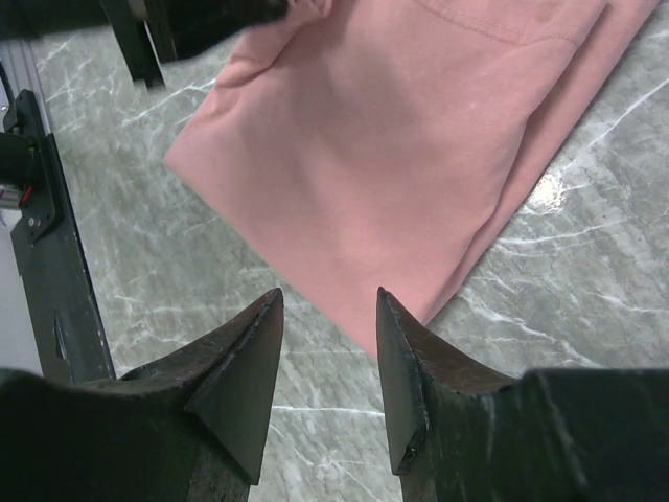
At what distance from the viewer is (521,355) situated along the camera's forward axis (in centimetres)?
22.8

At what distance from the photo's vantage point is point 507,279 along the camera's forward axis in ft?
0.766

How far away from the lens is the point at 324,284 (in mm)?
285

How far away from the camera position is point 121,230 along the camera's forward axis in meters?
0.420

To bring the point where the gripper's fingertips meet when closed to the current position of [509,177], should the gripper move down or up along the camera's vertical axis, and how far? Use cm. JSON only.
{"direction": "up", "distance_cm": 5.8}

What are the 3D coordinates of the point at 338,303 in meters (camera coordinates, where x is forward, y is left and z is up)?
(0.280, 0.003, -0.037)

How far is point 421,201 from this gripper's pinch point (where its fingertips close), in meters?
0.116

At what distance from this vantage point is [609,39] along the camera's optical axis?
0.204m

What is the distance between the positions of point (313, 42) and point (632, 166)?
0.214 m

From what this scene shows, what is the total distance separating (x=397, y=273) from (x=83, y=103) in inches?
17.37

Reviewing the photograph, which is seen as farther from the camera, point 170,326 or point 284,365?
point 170,326

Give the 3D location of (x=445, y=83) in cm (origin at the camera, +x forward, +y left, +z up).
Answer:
(23.7, -6.0, 9.6)

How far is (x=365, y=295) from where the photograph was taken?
0.880 ft

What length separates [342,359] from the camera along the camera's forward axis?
28.3 centimetres

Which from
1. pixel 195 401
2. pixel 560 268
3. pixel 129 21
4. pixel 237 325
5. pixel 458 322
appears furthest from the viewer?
pixel 458 322

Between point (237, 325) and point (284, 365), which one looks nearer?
point (237, 325)

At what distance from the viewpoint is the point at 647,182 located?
0.203 metres

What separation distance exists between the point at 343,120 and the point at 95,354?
359mm

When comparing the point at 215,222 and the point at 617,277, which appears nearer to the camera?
the point at 617,277

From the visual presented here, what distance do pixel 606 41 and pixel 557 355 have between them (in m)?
0.163

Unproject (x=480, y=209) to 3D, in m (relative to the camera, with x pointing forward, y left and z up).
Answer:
(0.226, -0.076, 0.022)

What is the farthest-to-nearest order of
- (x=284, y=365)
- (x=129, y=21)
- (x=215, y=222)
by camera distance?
(x=215, y=222)
(x=284, y=365)
(x=129, y=21)

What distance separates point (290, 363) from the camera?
305mm

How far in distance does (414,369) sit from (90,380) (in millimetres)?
459

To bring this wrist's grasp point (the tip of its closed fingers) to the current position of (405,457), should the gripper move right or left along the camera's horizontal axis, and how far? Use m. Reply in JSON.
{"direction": "right", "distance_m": 0.018}

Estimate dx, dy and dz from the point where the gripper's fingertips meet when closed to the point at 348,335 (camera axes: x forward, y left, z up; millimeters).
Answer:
(122, -9, -38)

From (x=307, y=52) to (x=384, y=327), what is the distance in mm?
240
